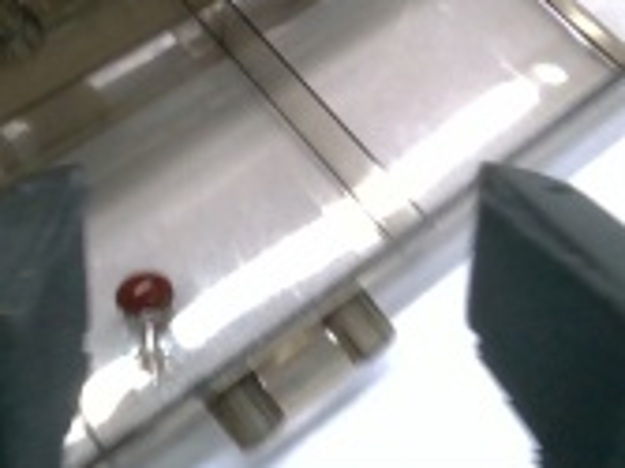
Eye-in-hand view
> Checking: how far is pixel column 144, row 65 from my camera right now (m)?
0.178
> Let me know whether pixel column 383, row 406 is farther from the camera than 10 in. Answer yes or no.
no
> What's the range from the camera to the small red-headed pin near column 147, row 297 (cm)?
16.0
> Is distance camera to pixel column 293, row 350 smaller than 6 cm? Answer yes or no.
no
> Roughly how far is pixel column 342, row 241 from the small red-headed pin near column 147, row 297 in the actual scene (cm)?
4.2
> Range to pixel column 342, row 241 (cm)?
17.2
